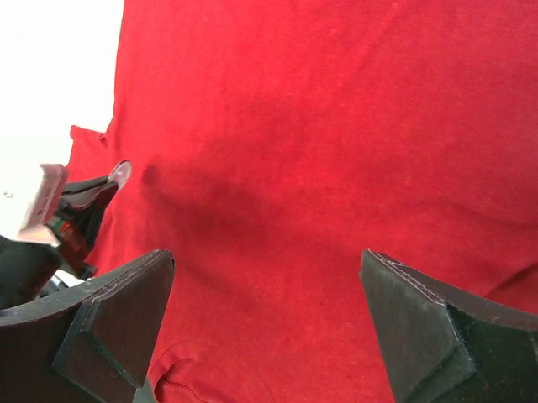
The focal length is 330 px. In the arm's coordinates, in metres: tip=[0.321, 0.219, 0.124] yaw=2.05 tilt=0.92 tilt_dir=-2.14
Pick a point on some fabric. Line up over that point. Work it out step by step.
Fabric: pixel (298, 134)
Going straight down, the gripper lands at: (350, 211)
Offset right in the image ≈ -0.048 m
Offset up in the image ≈ 0.060 m
Image right, in the arm's axes = (cos(yaw), sin(yaw)) = (cos(2.05), sin(2.05)) = (-0.461, 0.887)
Image up, in the arm's axes = (-sin(yaw), cos(yaw)) = (-0.887, -0.461)
Move = offset right × image right + offset up × image up = -0.048 × (-0.461, 0.887) + 0.060 × (-0.887, -0.461) = (-0.031, -0.070) m
Goal = tip + move = (0.321, 0.219) + (-0.031, -0.070) = (0.290, 0.149) m
Distance to move = √((-0.031)² + (-0.070)²) = 0.077 m
Already lined up (within 0.02 m)? 0.077 ≥ 0.02, so no
